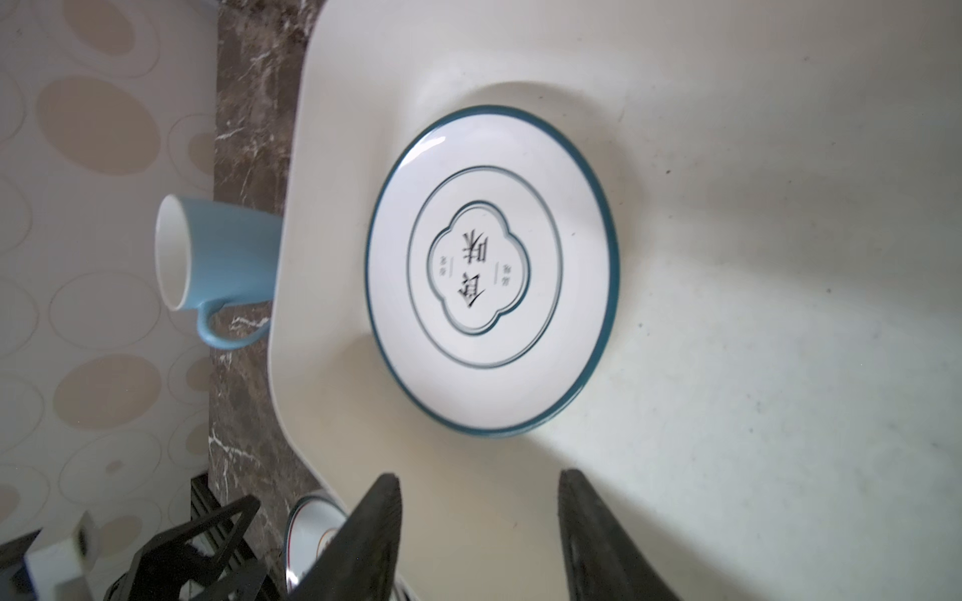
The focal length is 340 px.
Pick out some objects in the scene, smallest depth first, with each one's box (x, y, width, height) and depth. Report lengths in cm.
1. white basin: [270, 0, 692, 601], 13.8 cm
2. white plate: [366, 106, 253, 330], 20.2 cm
3. light blue mug: [155, 195, 127, 155], 24.8 cm
4. white plate: [284, 491, 121, 110], 31.8 cm

